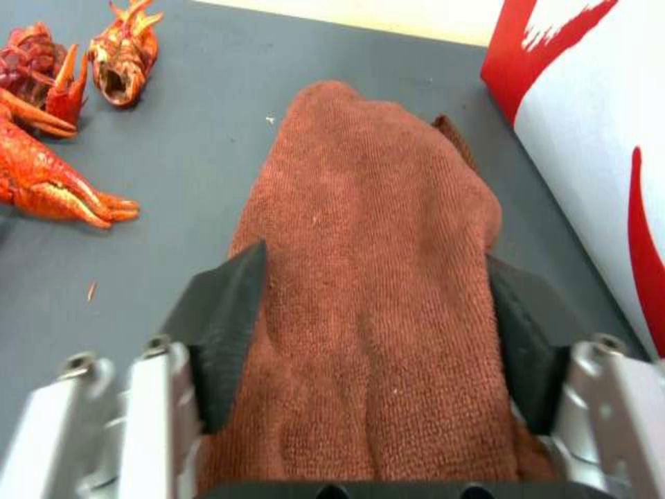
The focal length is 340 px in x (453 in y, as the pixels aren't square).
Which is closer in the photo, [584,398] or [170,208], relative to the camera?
[584,398]

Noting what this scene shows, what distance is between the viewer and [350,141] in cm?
16.7

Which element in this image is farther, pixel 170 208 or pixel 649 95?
pixel 170 208

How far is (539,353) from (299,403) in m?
0.065

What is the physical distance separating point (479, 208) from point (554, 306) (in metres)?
0.051

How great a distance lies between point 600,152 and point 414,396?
5.09 inches

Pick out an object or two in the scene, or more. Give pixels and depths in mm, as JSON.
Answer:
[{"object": "towel", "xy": [374, 229], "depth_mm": 137}]

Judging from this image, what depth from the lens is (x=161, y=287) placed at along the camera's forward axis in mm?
145

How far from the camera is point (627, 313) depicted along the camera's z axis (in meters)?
0.150

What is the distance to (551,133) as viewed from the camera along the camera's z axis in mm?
184

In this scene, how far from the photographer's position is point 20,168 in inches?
5.51

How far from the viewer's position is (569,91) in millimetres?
168

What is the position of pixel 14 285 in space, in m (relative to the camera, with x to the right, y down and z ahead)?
(-0.131, 0.011, 0.138)

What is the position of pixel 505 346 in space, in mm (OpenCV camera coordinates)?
(49, 21, 97)

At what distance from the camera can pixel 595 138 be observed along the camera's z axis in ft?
0.504

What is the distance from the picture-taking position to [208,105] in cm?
23.2

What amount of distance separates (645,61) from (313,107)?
14.6 centimetres
